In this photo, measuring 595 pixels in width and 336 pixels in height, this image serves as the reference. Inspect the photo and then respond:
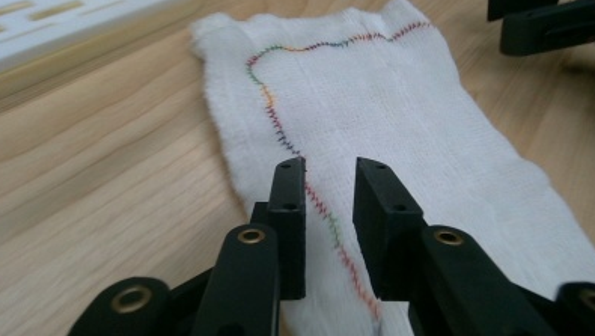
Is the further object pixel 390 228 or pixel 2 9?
pixel 2 9

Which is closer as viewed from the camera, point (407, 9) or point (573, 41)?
point (573, 41)

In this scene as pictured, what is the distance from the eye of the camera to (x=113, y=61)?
14.7cm

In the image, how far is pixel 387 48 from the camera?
0.189m

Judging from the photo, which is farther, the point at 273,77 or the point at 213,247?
the point at 273,77

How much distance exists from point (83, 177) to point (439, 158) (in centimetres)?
14.9

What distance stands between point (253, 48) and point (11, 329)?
14.1 centimetres

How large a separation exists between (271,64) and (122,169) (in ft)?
0.277

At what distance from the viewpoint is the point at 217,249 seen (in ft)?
0.383

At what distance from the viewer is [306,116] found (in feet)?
0.491

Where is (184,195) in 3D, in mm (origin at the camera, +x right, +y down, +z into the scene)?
(-43, 10, 124)

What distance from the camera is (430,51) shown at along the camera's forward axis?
7.66 inches

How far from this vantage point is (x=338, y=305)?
3.62 inches

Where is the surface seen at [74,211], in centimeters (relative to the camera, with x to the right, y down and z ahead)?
(-7.7, 1.5, 11.3)

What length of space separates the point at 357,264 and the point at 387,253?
2.8 centimetres

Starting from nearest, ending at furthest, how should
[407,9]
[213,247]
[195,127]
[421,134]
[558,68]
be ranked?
[213,247]
[195,127]
[421,134]
[407,9]
[558,68]

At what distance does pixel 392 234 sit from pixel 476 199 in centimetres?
8.6

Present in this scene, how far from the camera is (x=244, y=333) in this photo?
47 mm

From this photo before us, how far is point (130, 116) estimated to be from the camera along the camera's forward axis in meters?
0.135

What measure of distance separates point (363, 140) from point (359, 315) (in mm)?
79

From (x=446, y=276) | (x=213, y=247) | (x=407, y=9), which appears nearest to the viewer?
(x=446, y=276)

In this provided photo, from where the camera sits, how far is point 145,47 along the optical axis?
156mm

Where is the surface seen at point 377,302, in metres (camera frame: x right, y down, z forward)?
(0.023, 0.039, 0.094)
